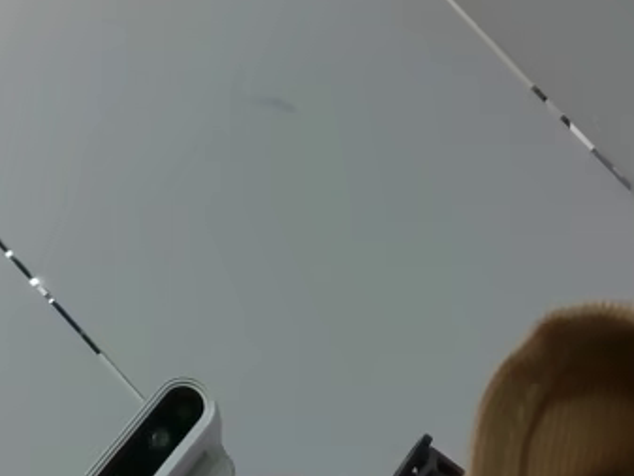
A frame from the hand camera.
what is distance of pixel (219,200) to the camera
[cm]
92.1 centimeters.
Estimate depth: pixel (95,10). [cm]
93.7 centimeters.
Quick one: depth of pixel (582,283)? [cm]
96.6 centimeters.
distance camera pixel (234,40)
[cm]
95.5 centimeters.
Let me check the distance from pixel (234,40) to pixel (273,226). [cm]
16.1 centimeters.
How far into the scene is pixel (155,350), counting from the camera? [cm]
88.2 centimeters.
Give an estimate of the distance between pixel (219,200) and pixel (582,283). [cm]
30.8 centimeters.
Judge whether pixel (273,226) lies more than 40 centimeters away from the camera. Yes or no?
Yes.
